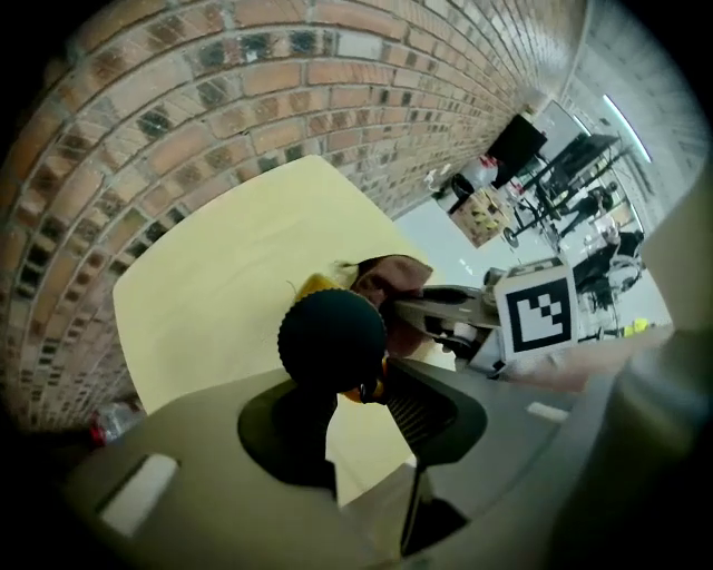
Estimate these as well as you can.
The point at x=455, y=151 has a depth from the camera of 91.3 centimeters.
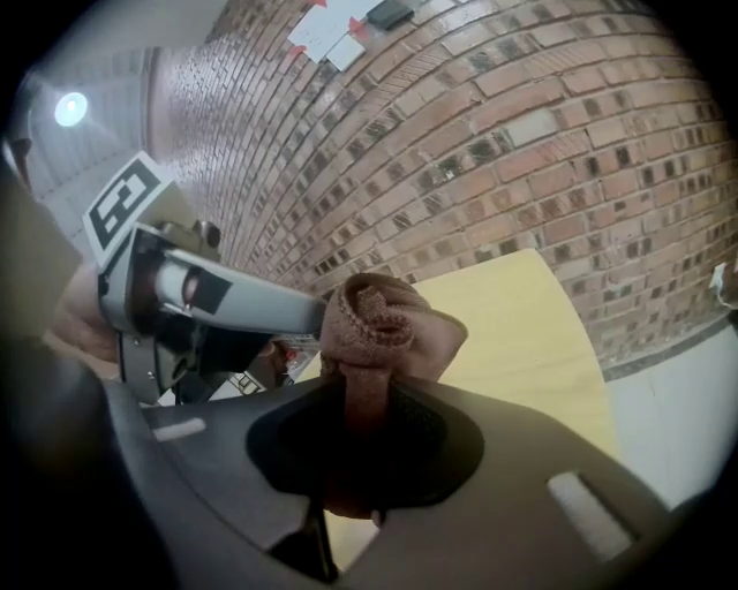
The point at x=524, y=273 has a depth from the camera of 29.0 centimeters.
